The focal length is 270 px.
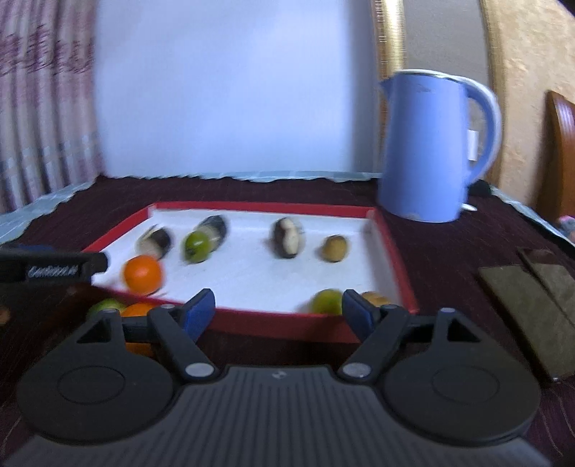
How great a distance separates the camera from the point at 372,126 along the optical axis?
0.76 meters

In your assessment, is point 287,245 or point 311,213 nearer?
point 287,245

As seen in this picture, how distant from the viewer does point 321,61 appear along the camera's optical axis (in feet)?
2.34

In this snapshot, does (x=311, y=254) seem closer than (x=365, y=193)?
Yes

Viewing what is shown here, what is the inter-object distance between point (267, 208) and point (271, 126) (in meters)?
0.59

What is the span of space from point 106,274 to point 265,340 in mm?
205

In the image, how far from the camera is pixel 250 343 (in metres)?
0.18

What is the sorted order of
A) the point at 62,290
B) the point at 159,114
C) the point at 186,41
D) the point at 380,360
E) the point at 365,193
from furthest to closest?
1. the point at 159,114
2. the point at 186,41
3. the point at 365,193
4. the point at 62,290
5. the point at 380,360

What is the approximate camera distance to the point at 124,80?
876mm

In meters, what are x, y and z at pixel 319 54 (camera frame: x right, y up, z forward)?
(0.127, 0.547, 0.703)

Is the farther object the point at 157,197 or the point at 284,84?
the point at 284,84

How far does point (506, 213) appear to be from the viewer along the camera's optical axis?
37.6cm

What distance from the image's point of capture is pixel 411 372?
5.2cm

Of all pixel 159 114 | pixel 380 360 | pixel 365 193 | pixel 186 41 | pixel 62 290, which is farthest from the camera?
pixel 159 114

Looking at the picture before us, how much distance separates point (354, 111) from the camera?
756 millimetres

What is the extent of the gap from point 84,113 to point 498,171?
5.500ft

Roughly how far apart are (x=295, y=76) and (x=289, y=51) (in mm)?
92

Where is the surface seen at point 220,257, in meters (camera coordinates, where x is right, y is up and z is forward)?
(-0.065, -0.031, 0.292)

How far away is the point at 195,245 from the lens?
270 millimetres

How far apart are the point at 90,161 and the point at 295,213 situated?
1228 millimetres

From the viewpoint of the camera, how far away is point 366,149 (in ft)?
2.62

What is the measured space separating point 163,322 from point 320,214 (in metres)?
0.27

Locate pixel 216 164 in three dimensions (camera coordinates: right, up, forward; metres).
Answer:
(-0.230, 0.239, 0.947)
